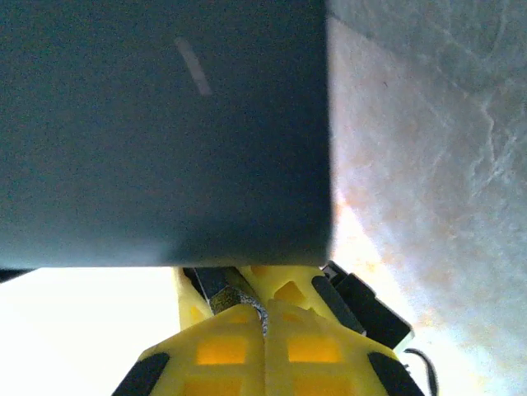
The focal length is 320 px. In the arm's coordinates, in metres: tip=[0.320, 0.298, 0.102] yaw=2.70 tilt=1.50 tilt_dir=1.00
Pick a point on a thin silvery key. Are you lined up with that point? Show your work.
Thin silvery key: at (263, 318)
Spot straight below the gripper: right of the image
Error right in the image ≈ -0.007 m
Error up in the image ≈ 0.010 m
Image right, in the arm's axes = (cos(yaw), sin(yaw)) = (cos(2.70), sin(2.70)) = (-0.904, 0.427)
Image up, in the arm's axes = (-sin(yaw), cos(yaw)) = (-0.427, -0.904)
Move = error right × image right + error up × image up = -0.007 × (-0.904, 0.427) + 0.010 × (-0.427, -0.904) = (0.002, -0.012) m
Target = tip + move = (0.320, 0.298) + (0.002, -0.012) = (0.322, 0.286) m
Distance to move = √(0.002² + (-0.012)²) = 0.012 m
Lined up (within 0.02 m)? 0.012 < 0.02, so yes
